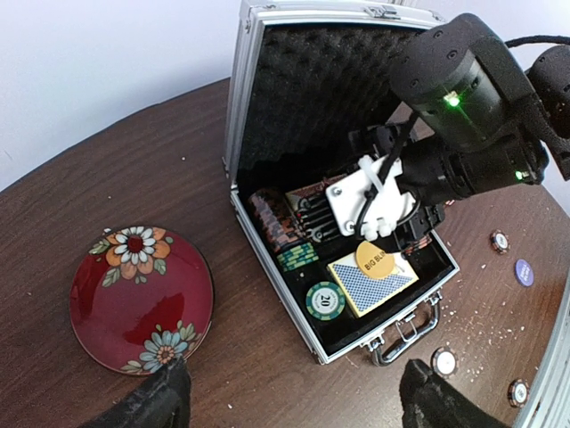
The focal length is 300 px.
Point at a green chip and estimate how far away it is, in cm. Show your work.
Pixel: (325, 300)
Edge pixels: (305, 301), (345, 301)
Size in the image = 345 - 305 = 40 px
Physical size ≈ 4.0 cm
Distance from the camera = focal length · physical size / size in the image = 300 · 4.0 / 40 = 30.0 cm
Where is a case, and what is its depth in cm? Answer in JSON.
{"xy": [312, 62], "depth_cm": 21.8}
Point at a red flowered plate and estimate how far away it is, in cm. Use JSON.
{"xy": [141, 298], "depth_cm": 27.3}
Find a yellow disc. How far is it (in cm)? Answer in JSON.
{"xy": [375, 262], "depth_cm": 31.5}
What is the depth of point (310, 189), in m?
0.353
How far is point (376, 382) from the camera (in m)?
0.276
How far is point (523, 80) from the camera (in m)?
0.117
